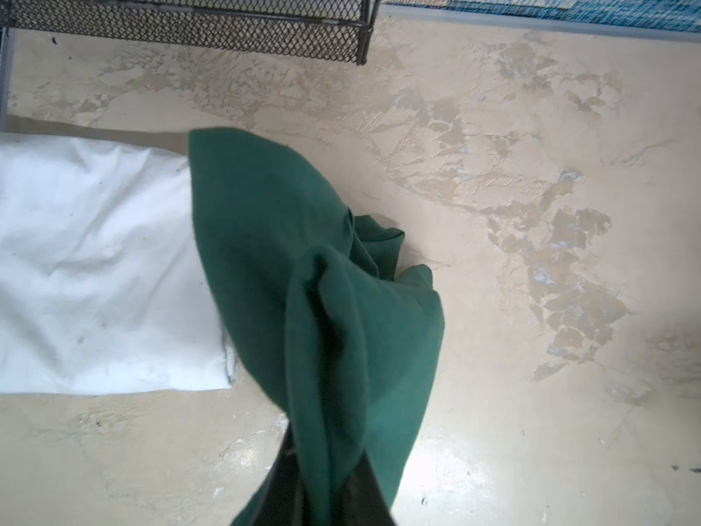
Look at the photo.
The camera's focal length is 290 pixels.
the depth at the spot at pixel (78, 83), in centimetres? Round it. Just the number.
28
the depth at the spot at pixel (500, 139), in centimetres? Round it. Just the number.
32
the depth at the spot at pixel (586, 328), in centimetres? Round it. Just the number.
33
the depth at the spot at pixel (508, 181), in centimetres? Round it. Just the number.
32
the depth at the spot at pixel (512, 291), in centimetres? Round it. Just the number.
32
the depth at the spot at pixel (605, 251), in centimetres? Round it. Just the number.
33
